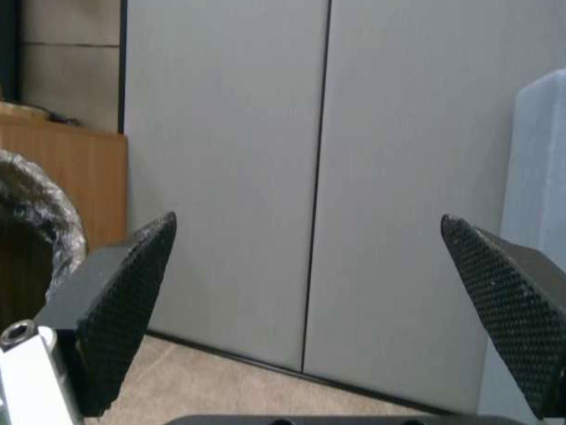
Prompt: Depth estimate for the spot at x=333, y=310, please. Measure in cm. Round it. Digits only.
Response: 74

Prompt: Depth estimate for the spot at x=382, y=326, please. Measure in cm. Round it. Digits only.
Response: 71

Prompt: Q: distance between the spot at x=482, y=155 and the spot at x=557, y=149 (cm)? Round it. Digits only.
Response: 14

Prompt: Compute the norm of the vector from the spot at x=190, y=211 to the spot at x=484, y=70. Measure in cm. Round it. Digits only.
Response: 70

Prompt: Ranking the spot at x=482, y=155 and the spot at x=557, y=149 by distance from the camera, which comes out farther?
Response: spot at x=482, y=155

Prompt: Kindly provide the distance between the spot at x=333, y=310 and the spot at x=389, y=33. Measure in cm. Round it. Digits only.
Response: 48

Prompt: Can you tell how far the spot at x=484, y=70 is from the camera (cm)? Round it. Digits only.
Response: 59

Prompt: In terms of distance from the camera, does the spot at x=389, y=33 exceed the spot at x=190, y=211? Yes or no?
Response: No

